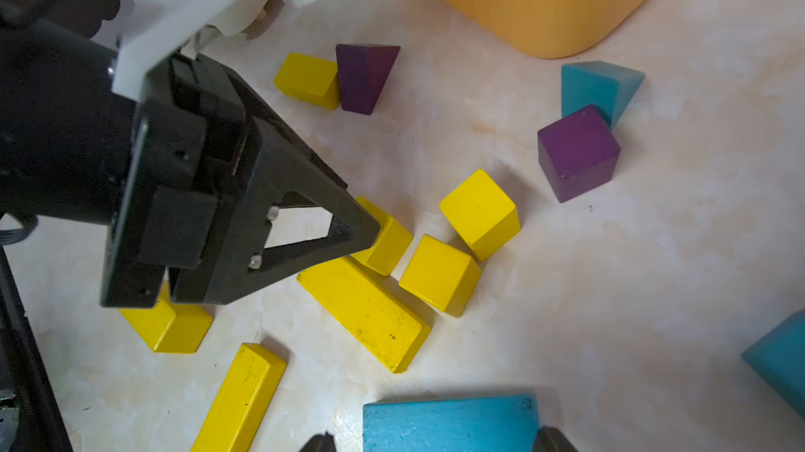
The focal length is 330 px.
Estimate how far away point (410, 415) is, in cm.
17.1
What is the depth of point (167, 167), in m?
0.095
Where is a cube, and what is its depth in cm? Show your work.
Location: (478, 207)
Endpoints: (459, 186), (505, 242)
Size in pixels = √((505 − 459)² + (242 − 186)²) = 72 px
Actual size ≈ 3.8 cm
Depth = focal length × actual size / size in pixels = 330 × 3.8 / 72 = 17.4 cm
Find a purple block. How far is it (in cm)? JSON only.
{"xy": [577, 141], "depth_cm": 16.4}
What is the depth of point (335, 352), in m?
0.211
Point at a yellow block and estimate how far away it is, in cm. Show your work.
Location: (223, 441)
Endpoints: (205, 420), (251, 442)
Size in pixels = √((251 − 205)² + (442 − 420)²) = 51 px
Actual size ≈ 3.2 cm
Depth = focal length × actual size / size in pixels = 330 × 3.2 / 51 = 20.7 cm
